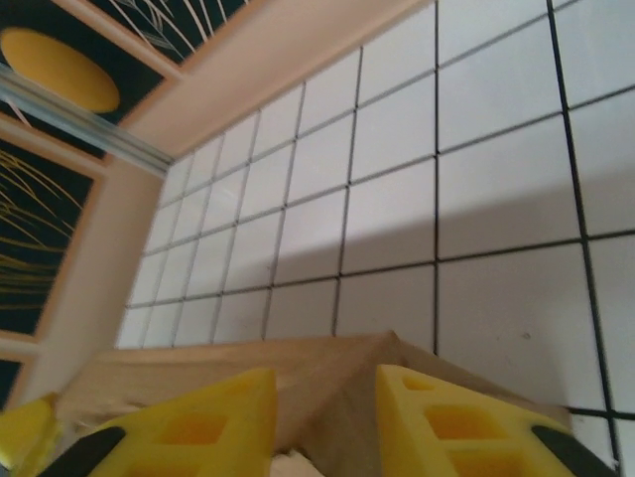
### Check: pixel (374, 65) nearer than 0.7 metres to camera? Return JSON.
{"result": true}

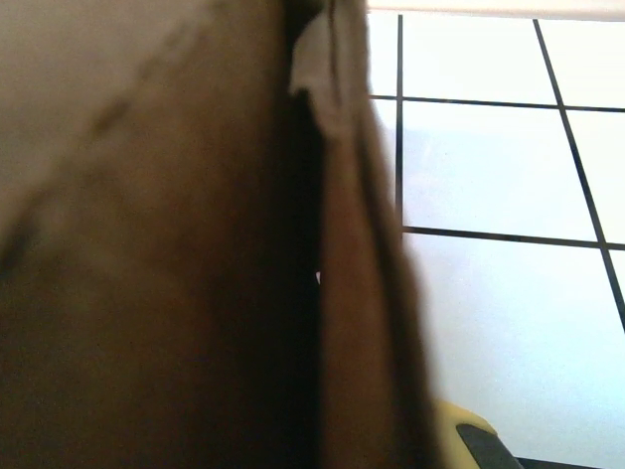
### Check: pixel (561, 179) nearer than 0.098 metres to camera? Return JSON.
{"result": false}

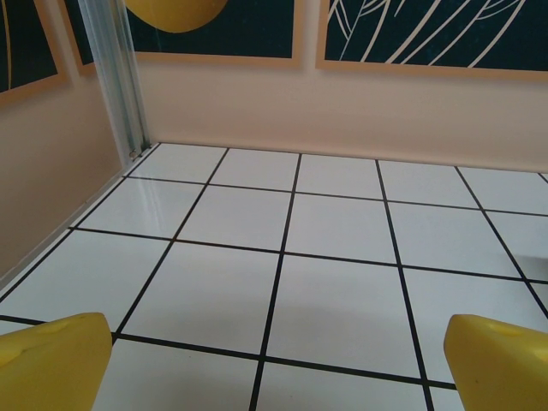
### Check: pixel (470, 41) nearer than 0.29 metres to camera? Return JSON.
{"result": false}

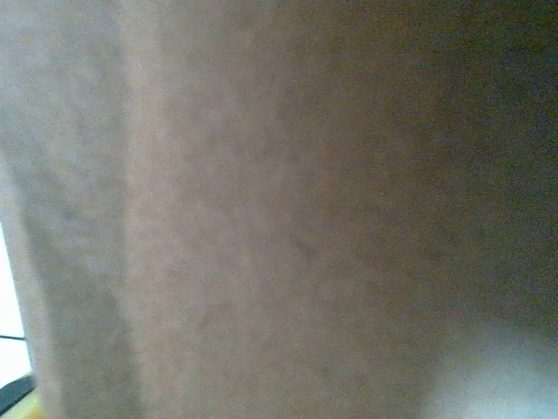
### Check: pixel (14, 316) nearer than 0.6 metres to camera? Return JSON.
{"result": true}

